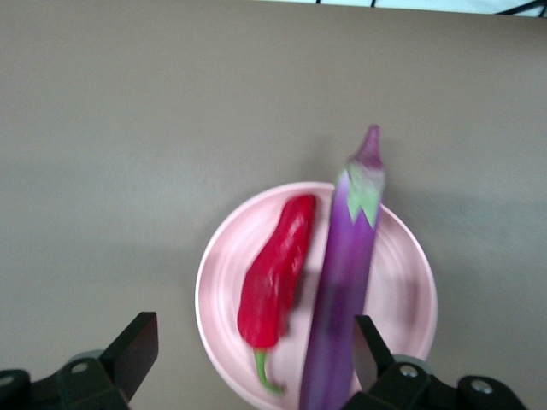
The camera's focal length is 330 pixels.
gripper lateral delta to the long purple eggplant @ (355, 209) (metres): right 0.065
end effector to the pink plate @ (402, 299) axial (metres): 0.119
forward end effector travel left to the chili pepper @ (270, 281) (metres): 0.099
